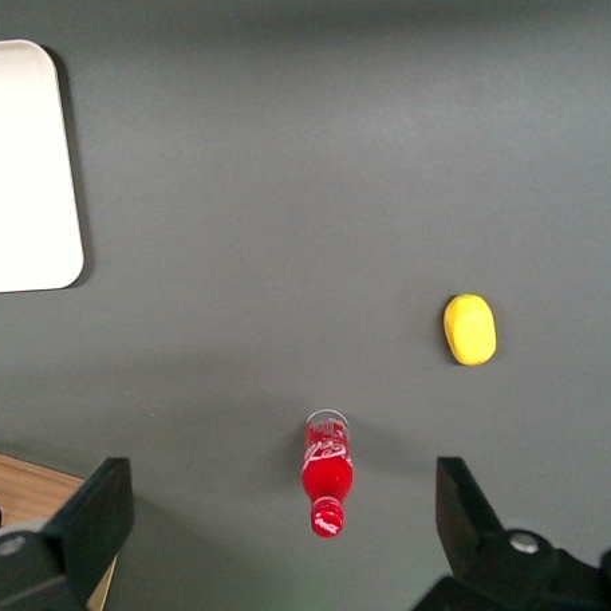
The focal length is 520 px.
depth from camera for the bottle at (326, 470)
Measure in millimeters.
I'd say 507 mm.
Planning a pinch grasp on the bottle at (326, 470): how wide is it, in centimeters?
5.1 cm or so.
